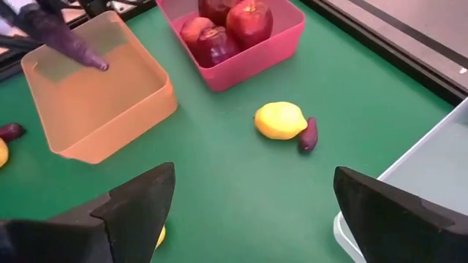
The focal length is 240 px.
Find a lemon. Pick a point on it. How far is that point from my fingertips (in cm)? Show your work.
Where the fingertips would meet: pixel (258, 173), depth ~ 10.9 cm
Lemon: pixel (280, 120), depth ~ 31.3 cm
Forward = object depth - fingertip depth = 31.3 - 10.9 = 20.4 cm
Right of the fingertips ~ 4.9 cm
Down from the fingertips ~ -3.4 cm
Total distance = sqrt(forward**2 + right**2 + down**2) = sqrt(20.4**2 + 4.9**2 + (-3.4)**2) = 21.3 cm
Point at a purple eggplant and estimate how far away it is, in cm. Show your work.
Location: (309, 134)
Edges: (308, 119), (308, 153)
Span in pixels = 153 - 119 = 34 px
Actual span ~ 4.8 cm
Depth = focal length * actual span / span in pixels = 240 * 4.8 / 34 = 33.9 cm
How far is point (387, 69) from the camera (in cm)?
37.7
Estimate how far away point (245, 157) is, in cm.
34.1
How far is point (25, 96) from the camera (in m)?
0.471
